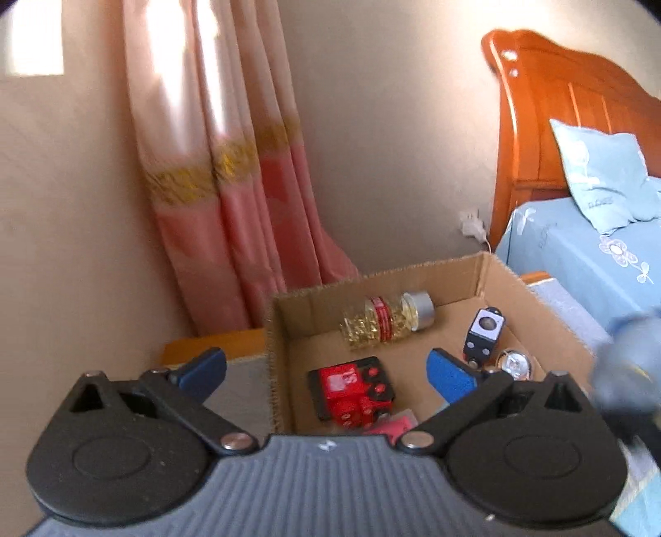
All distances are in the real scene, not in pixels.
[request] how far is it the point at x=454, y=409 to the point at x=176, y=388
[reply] 0.080 m
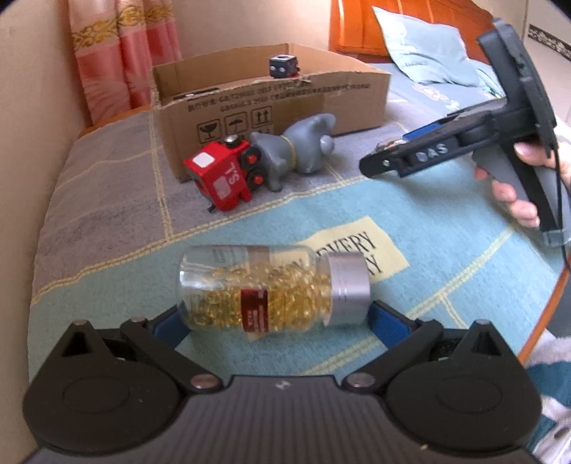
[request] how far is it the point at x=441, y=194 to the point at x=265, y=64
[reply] 0.367 m
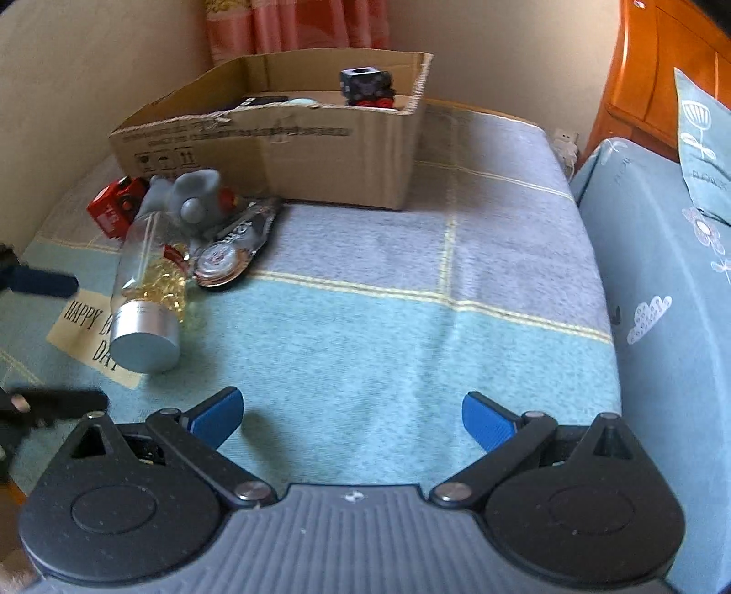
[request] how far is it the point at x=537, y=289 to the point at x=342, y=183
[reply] 0.145 m
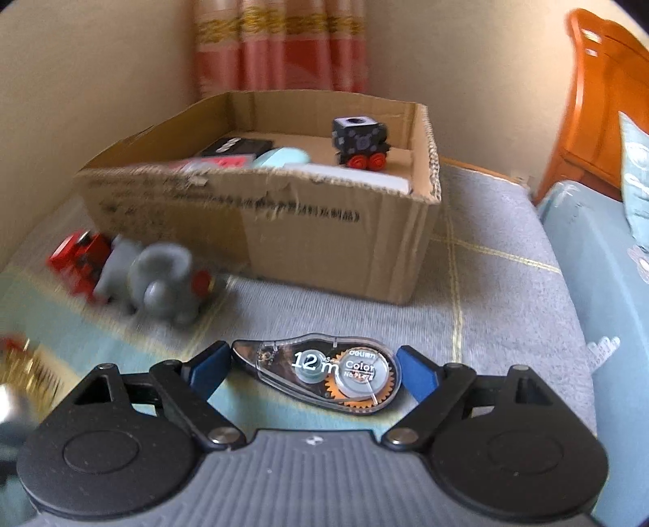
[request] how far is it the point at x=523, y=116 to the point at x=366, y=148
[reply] 0.915 m
